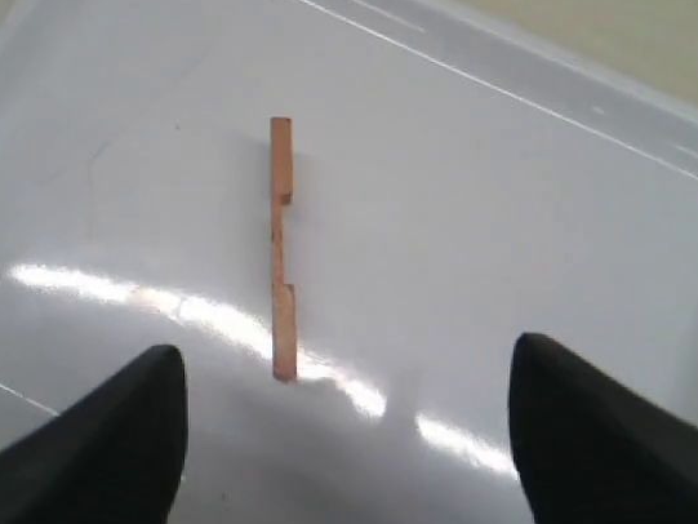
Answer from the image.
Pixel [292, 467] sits 19 cm from the camera.
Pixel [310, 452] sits 19 cm from the camera.
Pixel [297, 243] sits 21 cm from the camera.
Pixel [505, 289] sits 21 cm from the camera.
